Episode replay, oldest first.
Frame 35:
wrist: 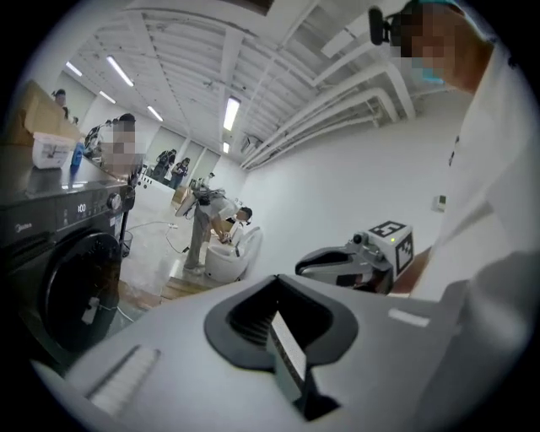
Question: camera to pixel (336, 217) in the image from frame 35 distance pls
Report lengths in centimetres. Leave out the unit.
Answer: 101.8

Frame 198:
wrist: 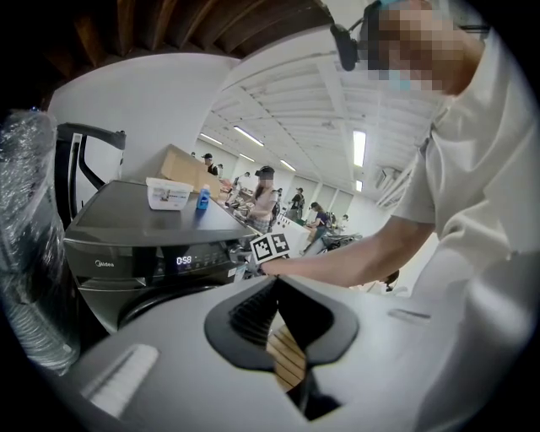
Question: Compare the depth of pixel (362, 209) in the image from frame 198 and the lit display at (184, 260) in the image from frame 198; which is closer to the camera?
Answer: lit display at (184, 260) in the image from frame 198

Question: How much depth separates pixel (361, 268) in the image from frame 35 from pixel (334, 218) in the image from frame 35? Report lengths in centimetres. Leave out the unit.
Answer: 88.6

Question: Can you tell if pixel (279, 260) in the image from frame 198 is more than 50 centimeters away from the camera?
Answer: Nope

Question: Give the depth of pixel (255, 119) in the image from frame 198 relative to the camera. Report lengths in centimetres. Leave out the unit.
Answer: 297.9

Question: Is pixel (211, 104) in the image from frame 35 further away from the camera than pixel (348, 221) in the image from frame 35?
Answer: Yep

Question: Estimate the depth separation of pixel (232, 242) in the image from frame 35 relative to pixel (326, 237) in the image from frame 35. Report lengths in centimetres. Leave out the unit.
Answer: 143.0

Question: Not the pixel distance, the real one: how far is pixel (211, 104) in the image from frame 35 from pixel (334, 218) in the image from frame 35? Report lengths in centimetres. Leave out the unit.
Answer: 346.7

